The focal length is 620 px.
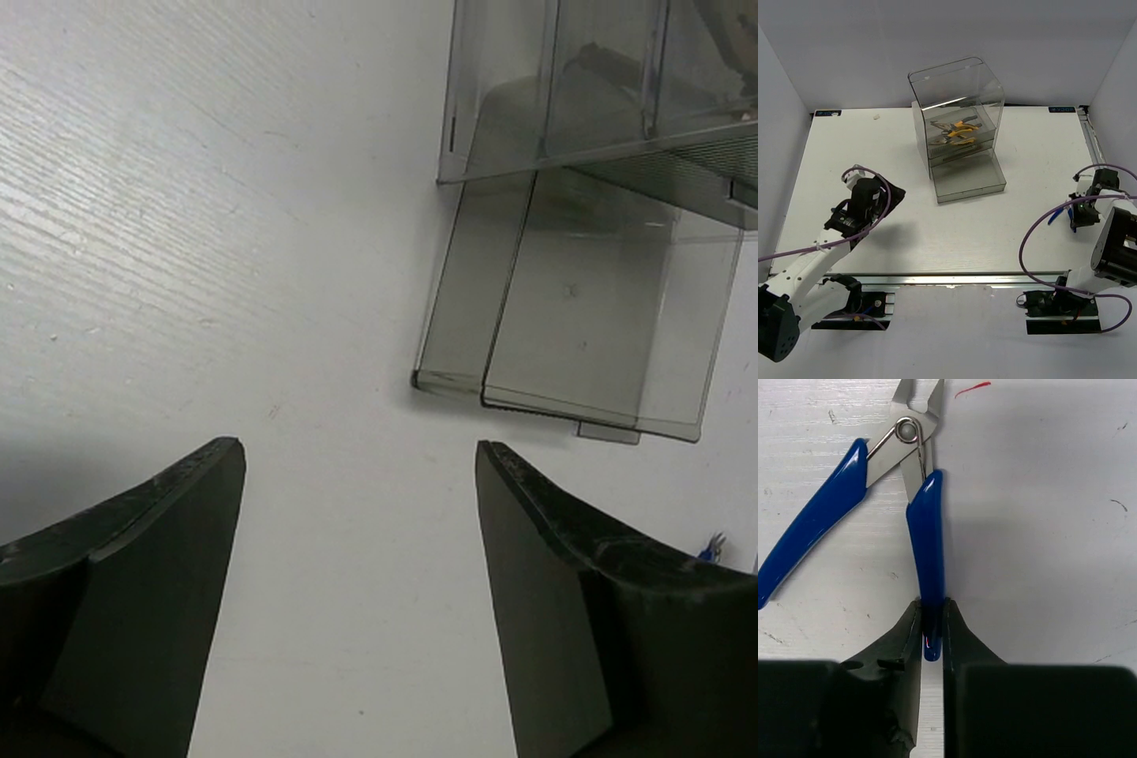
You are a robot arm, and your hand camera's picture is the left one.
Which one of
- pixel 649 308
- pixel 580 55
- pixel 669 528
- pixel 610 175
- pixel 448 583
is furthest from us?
pixel 669 528

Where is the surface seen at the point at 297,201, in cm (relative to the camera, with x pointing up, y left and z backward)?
(7.7, 3.5, -26.8)

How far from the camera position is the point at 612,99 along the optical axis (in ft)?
0.802

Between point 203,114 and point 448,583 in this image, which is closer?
point 203,114

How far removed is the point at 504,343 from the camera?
14.34 inches

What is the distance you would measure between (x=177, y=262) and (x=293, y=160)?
0.069 metres

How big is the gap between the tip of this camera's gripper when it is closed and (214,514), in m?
0.038

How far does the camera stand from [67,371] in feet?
0.717

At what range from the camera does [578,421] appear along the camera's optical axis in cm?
40.9

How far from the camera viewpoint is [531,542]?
0.092m

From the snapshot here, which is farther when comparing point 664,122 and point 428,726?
point 428,726

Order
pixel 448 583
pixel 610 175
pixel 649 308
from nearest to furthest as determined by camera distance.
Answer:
pixel 610 175 → pixel 448 583 → pixel 649 308

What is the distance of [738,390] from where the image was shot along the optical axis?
1.942ft

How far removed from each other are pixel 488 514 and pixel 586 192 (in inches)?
12.70

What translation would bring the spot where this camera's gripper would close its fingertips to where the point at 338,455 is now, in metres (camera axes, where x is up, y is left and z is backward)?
(-0.019, 0.014, -0.149)

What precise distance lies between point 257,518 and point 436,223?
17.1cm

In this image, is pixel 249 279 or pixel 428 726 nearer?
pixel 249 279

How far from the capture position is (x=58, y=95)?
20.7cm

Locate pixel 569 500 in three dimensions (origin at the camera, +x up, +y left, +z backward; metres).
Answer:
(-0.020, -0.032, -0.102)

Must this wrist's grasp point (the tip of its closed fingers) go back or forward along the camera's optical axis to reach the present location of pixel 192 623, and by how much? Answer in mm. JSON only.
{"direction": "back", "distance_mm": 37}

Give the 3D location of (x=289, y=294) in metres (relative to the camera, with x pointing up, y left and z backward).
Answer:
(0.037, 0.039, -0.271)

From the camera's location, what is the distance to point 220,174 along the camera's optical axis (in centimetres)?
24.6

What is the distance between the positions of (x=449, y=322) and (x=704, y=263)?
284 millimetres

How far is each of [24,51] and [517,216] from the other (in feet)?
0.658

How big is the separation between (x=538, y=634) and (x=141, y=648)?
0.190ft

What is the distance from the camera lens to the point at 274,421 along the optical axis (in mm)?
274

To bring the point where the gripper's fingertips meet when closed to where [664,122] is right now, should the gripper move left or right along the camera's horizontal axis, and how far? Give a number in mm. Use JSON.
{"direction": "right", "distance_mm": 111}
